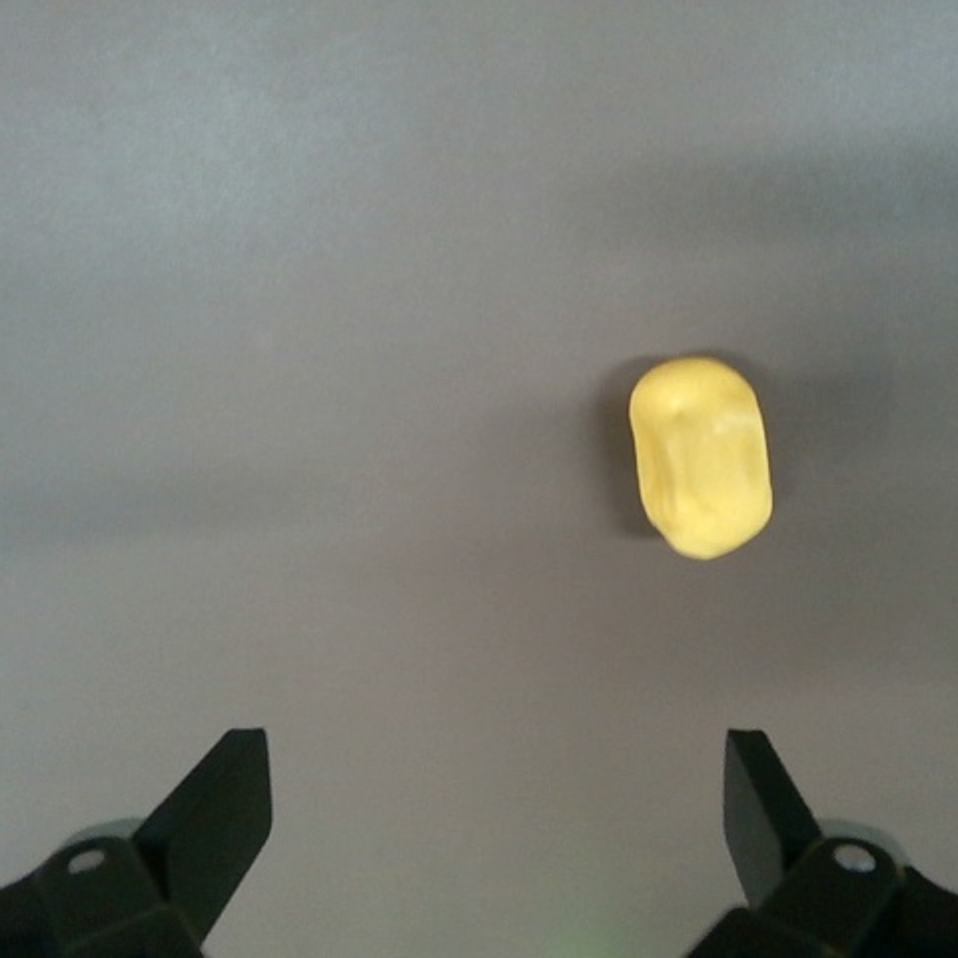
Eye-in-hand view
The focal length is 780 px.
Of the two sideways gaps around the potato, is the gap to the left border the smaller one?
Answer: no
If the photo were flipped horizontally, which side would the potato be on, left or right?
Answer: left
